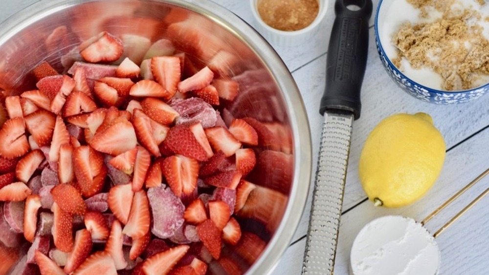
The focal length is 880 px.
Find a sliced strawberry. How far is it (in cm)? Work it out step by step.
Pixel: (62, 229)
Edge pixels: (55, 202), (66, 251)
Span in pixels = √((66 − 55)² + (251 − 202)²) = 50 px
True span ≈ 3.9 cm
Distance from the camera = focal length × true span ÷ span in pixels = 880 × 3.9 ÷ 50 = 68.6 cm
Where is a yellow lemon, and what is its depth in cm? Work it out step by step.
Pixel: (401, 159)
Edge pixels: (375, 204), (427, 115)
Span in pixels = √((427 − 375)² + (204 − 115)²) = 103 px
True span ≈ 8.7 cm
Distance from the camera = focal length × true span ÷ span in pixels = 880 × 8.7 ÷ 103 = 74.3 cm
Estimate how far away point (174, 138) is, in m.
0.695
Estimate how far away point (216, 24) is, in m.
0.704
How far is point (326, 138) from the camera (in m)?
0.750
